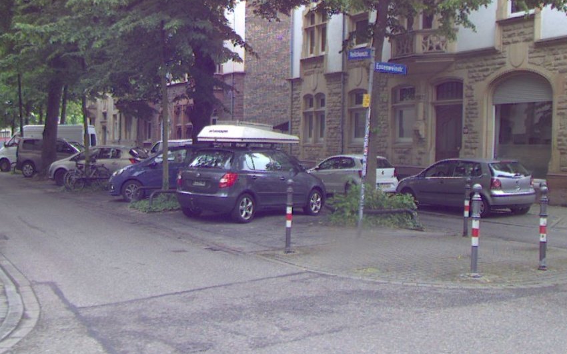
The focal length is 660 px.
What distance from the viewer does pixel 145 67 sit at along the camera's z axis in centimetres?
1581

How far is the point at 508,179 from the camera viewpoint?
17675mm

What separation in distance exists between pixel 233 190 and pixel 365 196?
8.26ft

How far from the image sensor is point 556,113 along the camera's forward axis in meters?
20.1

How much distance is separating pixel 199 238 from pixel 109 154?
13303 millimetres

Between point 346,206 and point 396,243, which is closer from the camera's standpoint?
point 396,243

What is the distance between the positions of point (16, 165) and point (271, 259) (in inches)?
1035

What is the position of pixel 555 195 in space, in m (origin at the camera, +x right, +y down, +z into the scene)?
(7.48, 0.45, 20.05)

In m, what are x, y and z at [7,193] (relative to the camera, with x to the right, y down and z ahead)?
(-7.96, 0.47, 18.00)

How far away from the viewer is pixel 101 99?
188 ft

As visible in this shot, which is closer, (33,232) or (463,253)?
(463,253)

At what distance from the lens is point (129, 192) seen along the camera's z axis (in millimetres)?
16846

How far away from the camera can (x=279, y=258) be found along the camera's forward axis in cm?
867

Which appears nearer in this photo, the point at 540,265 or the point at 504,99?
the point at 540,265

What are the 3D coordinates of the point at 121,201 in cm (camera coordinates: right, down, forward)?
(-394, 59, 1556)

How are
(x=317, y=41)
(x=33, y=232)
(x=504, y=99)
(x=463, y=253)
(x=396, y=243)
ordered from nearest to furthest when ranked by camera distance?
(x=463, y=253)
(x=396, y=243)
(x=33, y=232)
(x=504, y=99)
(x=317, y=41)

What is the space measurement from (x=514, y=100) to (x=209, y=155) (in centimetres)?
1382

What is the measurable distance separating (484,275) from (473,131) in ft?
49.9

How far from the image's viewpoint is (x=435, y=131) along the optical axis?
24.2m

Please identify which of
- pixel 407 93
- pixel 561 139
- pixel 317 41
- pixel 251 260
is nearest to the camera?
pixel 251 260

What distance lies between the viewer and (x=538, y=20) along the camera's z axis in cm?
2038

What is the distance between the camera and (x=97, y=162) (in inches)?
885

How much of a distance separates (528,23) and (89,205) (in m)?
13.9
